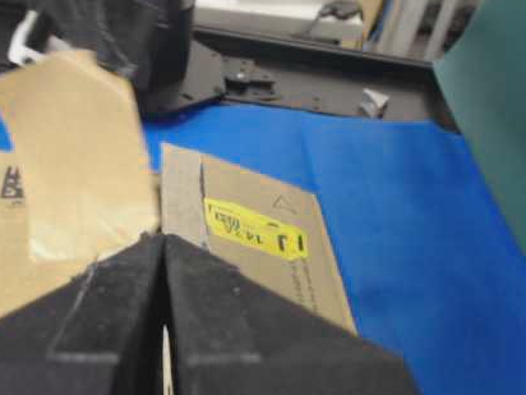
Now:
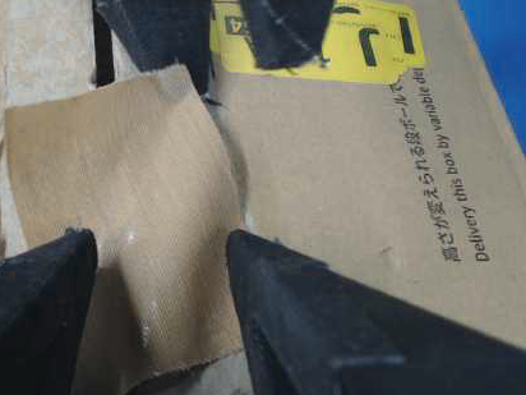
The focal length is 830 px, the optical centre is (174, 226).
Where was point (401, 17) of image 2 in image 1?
[299, 235]
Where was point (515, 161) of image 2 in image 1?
[346, 300]
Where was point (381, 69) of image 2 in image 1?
[286, 253]
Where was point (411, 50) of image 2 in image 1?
[302, 249]
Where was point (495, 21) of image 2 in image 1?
[378, 278]
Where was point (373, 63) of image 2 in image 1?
[282, 249]
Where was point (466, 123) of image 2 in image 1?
[324, 281]
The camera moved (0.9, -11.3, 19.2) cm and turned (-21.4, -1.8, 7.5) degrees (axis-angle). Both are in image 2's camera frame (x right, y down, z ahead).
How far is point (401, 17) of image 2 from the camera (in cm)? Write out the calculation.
Same point in image 1: (299, 235)
Lens distortion: small
Without the rotation = (299, 235) rotated by (21.4, 1.8, -7.5) degrees = (315, -109)
Disparity in y = -109 − 17 = -126 px
Pixels from centre = -109 − 226 = -335 px
Depth = (focal length × move down − pixels from centre × move ahead) ÷ disparity = (830 × (-11.3) − (-335) × 19.2) ÷ (-126) = (-9379 − (-6432)) ÷ (-126) = -2947 ÷ (-126) = 23.4 cm
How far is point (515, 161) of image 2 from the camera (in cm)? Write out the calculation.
Same point in image 1: (346, 300)
Lens distortion: small
Without the rotation = (346, 300) rotated by (21.4, 1.8, -7.5) degrees = (369, -43)
Disparity in y = -43 − 161 = -204 px
Pixels from centre = -43 − 226 = -269 px
Depth = (focal length × move down − pixels from centre × move ahead) ÷ disparity = (830 × (-11.3) − (-269) × 19.2) ÷ (-204) = (-9379 − (-5164.8)) ÷ (-204) = -4214.2 ÷ (-204) = 20.7 cm
